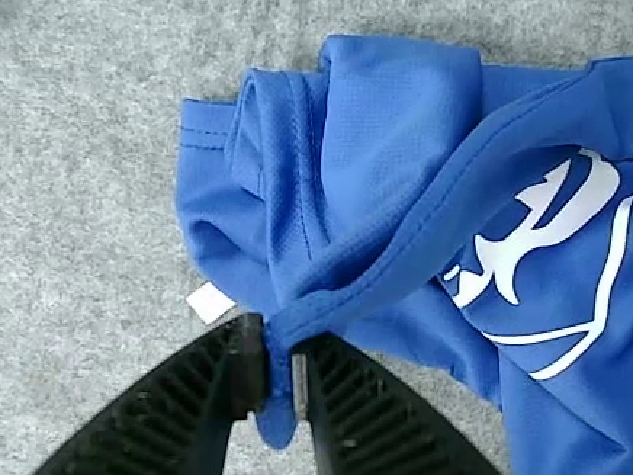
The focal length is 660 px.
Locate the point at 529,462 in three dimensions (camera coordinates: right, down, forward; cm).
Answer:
(7.5, 7.9, 23.6)

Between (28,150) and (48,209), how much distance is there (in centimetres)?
2.4

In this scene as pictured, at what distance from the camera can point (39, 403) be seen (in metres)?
0.274

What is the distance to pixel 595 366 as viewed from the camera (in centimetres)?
22.6

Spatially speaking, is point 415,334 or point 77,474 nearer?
point 77,474

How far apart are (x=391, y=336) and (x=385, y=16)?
0.117m

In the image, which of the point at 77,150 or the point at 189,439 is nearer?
the point at 189,439

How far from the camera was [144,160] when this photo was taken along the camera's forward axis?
255 mm

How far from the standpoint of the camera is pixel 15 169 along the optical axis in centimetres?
25.7

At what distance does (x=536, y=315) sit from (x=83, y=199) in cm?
17.4

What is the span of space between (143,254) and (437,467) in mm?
193

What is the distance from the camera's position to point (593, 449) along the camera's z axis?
0.755 ft

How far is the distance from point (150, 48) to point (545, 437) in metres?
0.201

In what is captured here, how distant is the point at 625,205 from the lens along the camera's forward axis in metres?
0.223

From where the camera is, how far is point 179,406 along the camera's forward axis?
103mm

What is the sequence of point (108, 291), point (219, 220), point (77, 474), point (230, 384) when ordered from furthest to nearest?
1. point (108, 291)
2. point (219, 220)
3. point (230, 384)
4. point (77, 474)

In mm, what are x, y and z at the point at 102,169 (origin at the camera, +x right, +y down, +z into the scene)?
(-84, -27, 256)

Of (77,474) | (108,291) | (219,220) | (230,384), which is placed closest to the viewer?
(77,474)

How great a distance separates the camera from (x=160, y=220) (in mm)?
259

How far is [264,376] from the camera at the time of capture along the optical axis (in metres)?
0.123

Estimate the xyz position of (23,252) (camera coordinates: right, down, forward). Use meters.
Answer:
(-0.118, 0.006, 0.263)

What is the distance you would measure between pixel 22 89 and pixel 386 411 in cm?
21.0
